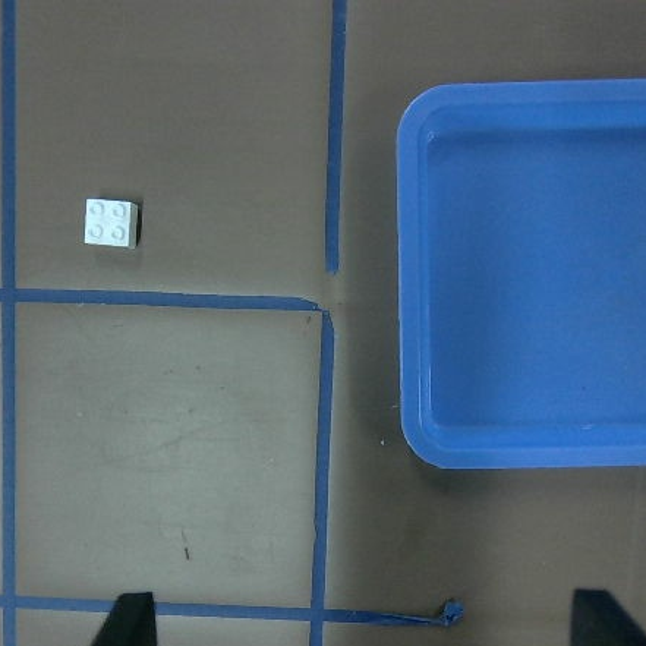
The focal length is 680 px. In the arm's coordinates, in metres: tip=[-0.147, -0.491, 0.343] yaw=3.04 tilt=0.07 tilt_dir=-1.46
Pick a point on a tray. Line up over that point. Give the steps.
Tray: at (419, 293)
Spot straight below the gripper: (342, 410)
Offset right in the picture ≈ 0.055 m
Offset up in the picture ≈ 0.086 m
Picture right, in the arm's axes = (cos(yaw), sin(yaw)) = (cos(3.04), sin(3.04)) = (-0.995, 0.101)
Picture up, in the arm's axes = (-sin(yaw), cos(yaw)) = (-0.101, -0.995)
Move = offset right × picture right + offset up × picture up = 0.055 × (-0.995, 0.101) + 0.086 × (-0.101, -0.995) = (-0.063, -0.080) m
Goal = tip + move = (-0.147, -0.491) + (-0.063, -0.080) = (-0.210, -0.571) m
Length of the move = √((-0.063)² + (-0.080)²) = 0.102 m
Lined up to begin with (within 0.02 m)? 0.102 ≥ 0.02, so no
